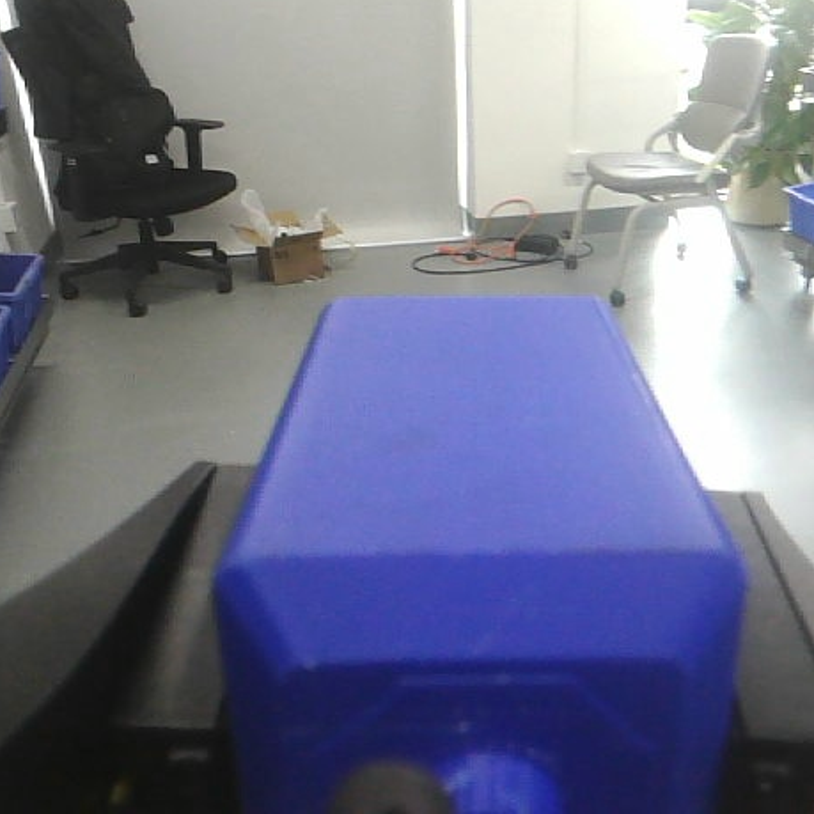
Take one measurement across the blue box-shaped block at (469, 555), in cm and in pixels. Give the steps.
True size ≈ 4.2 cm
Edges: (224, 555), (738, 555)
Apparent size = 738 - 224 = 514 px
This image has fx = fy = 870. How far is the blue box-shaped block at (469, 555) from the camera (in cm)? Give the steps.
Depth = focal length * true size / apparent size = 870 * 4.2 / 514 = 7.1 cm
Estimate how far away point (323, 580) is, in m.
0.069
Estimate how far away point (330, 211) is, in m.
3.533
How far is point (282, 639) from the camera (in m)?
0.066
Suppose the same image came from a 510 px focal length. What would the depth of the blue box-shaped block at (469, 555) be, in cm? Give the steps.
Depth = focal length * true size / apparent size = 510 * 4.2 / 514 = 4.2 cm
